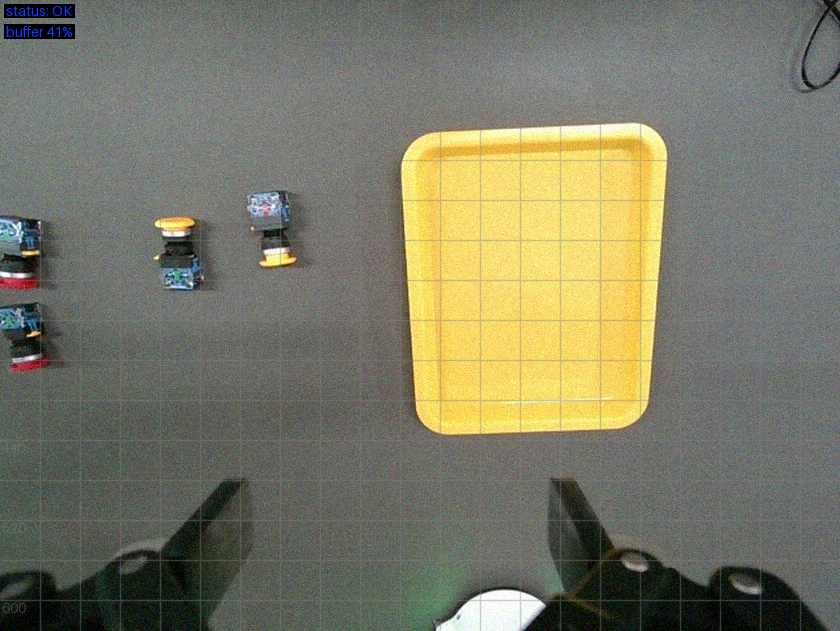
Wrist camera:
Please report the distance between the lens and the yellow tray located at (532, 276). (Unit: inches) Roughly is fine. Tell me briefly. Close to 22 in.
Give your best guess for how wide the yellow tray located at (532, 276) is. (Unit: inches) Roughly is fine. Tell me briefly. 10 in or so.
